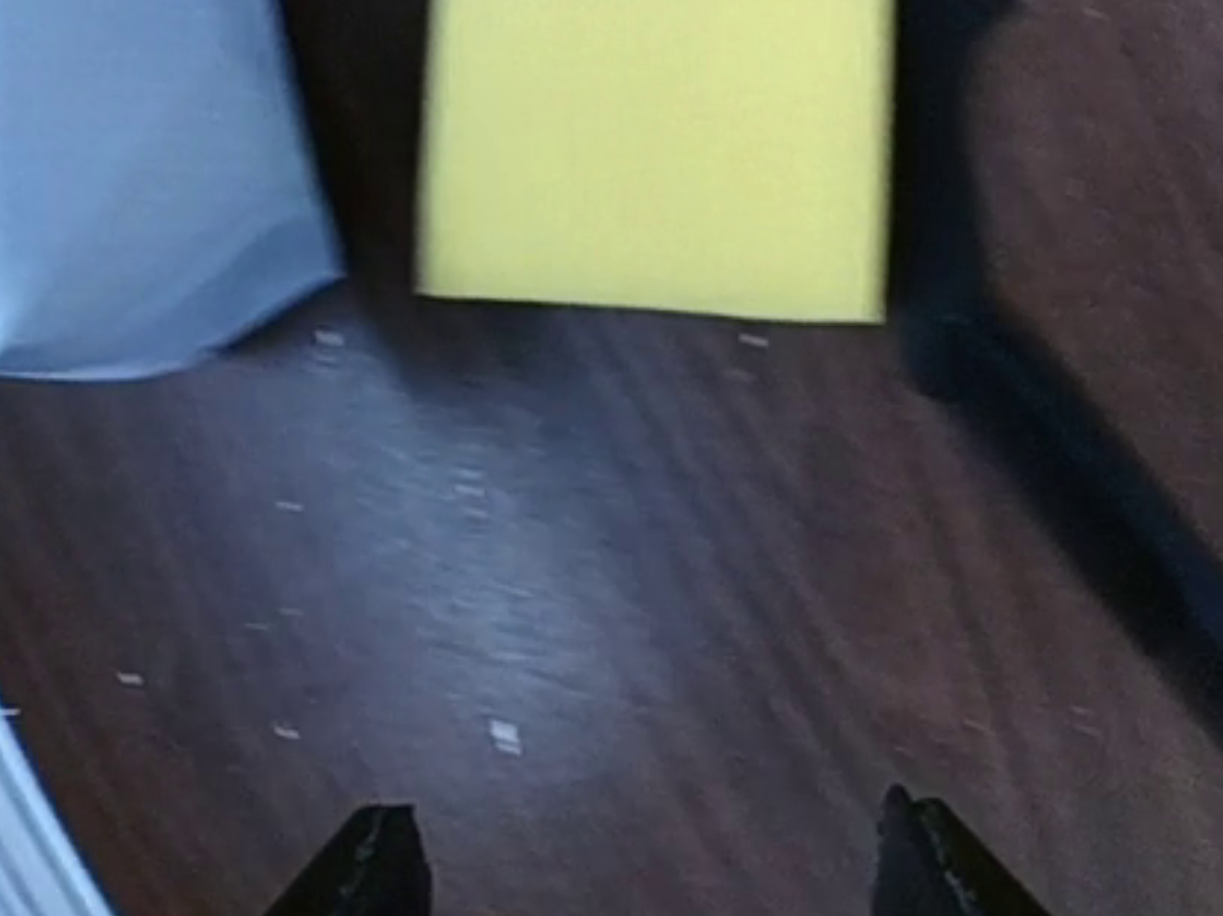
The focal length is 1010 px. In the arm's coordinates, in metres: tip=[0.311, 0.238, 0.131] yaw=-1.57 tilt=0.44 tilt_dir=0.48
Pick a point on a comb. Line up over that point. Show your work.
Comb: pixel (1112, 518)
Going straight down, the gripper lands at: (766, 559)
Offset right in the picture ≈ 0.074 m
Offset up in the picture ≈ 0.009 m
Picture right, in the arm's axes = (cos(yaw), sin(yaw)) = (cos(-1.57), sin(-1.57)) = (0.001, -1.000)
Picture up, in the arm's axes = (-sin(yaw), cos(yaw)) = (1.000, 0.001)
Move = offset right × picture right + offset up × picture up = 0.074 × (0.001, -1.000) + 0.009 × (1.000, 0.001) = (0.009, -0.074) m
Target = tip + move = (0.311, 0.238) + (0.009, -0.074) = (0.320, 0.164) m
Distance to move = √(0.009² + (-0.074)²) = 0.075 m
Already lined up (within 0.02 m)? 0.075 ≥ 0.02, so no
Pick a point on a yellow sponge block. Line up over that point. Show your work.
Yellow sponge block: pixel (660, 110)
Going straight down, the gripper lands at: (766, 559)
Offset right in the picture ≈ -0.015 m
Offset up in the picture ≈ 0.089 m
Picture right, in the arm's axes = (cos(yaw), sin(yaw)) = (cos(-1.57), sin(-1.57)) = (0.001, -1.000)
Picture up, in the arm's axes = (-sin(yaw), cos(yaw)) = (1.000, 0.001)
Move = offset right × picture right + offset up × picture up = -0.015 × (0.001, -1.000) + 0.089 × (1.000, 0.001) = (0.089, 0.015) m
Target = tip + move = (0.311, 0.238) + (0.089, 0.015) = (0.400, 0.253) m
Distance to move = √(0.089² + 0.015²) = 0.090 m
Already lined up (within 0.02 m)? 0.090 ≥ 0.02, so no
